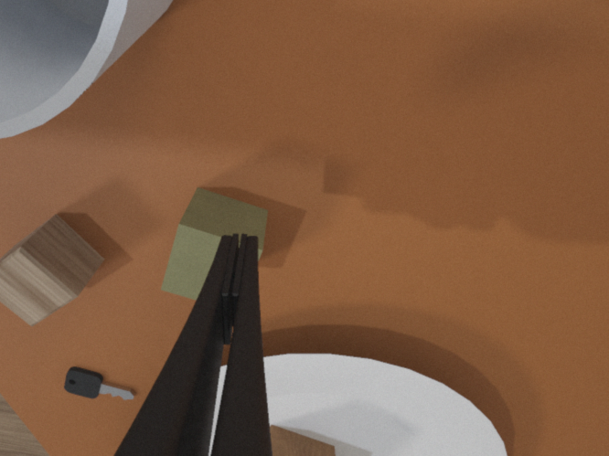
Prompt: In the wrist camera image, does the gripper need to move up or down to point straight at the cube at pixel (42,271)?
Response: down

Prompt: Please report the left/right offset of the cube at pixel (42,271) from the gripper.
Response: left by 3.3 inches

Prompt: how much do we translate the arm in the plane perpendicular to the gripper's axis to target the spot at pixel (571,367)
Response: right by 6.5 inches / down by 4.2 inches

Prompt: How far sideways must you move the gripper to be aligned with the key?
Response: left by 3.7 inches

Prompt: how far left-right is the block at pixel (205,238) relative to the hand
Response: left by 0.6 inches

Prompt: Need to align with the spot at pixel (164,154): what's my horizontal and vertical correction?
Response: left by 1.4 inches / up by 0.3 inches

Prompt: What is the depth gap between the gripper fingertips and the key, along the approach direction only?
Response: 2.4 inches

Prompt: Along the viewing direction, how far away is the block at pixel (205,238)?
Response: 6.1 inches

